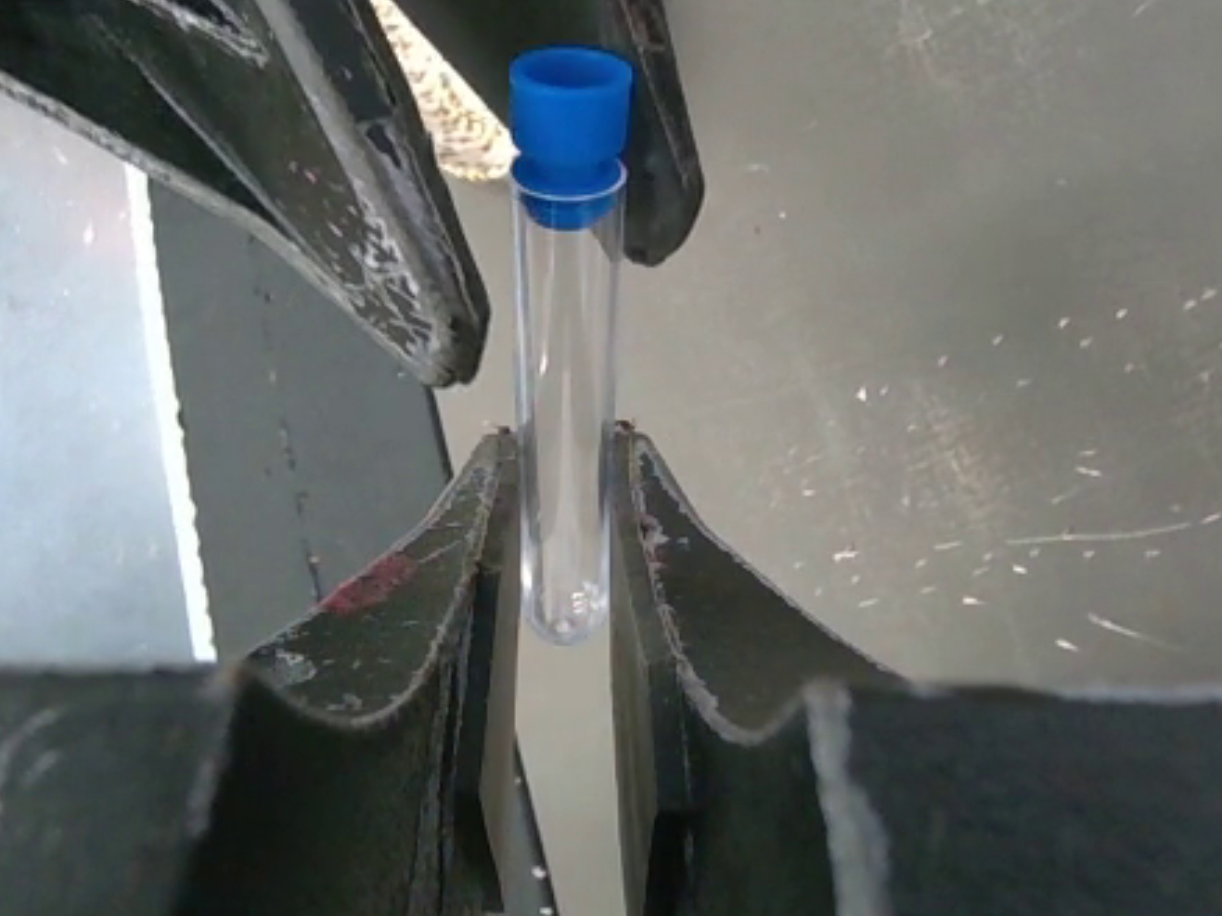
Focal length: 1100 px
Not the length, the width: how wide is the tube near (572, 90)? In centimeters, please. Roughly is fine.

1 centimeter

